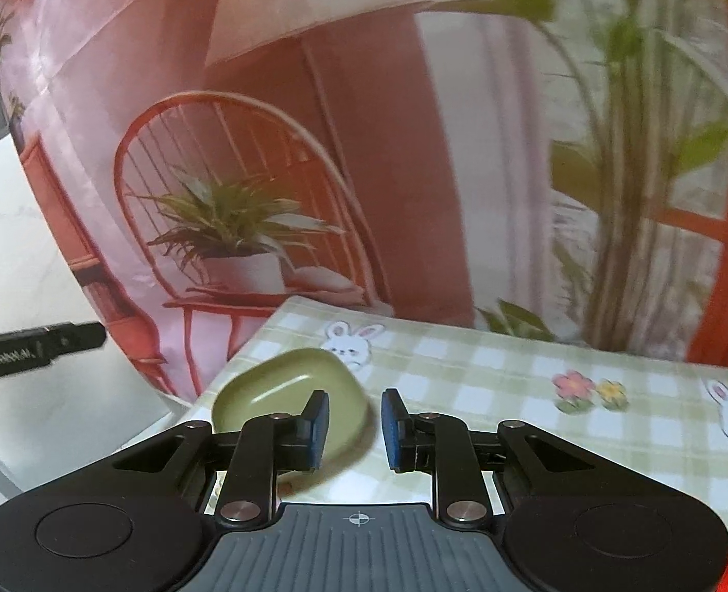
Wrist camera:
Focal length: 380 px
the surface at (635, 70) distance to camera: 8.4 inches
distant one of the surface at (489, 323), the surface at (451, 518): The surface at (489, 323)
range offset the surface at (401, 303) behind the surface at (604, 400): 8.0 inches
the surface at (324, 175) ↔ the surface at (401, 303) distance: 8.0 inches
measured distance the surface at (451, 518) to the surface at (604, 400): 13.7 inches
sensor-to-surface at (324, 175) distance: 16.1 inches
camera depth of the surface at (368, 349): 17.7 inches
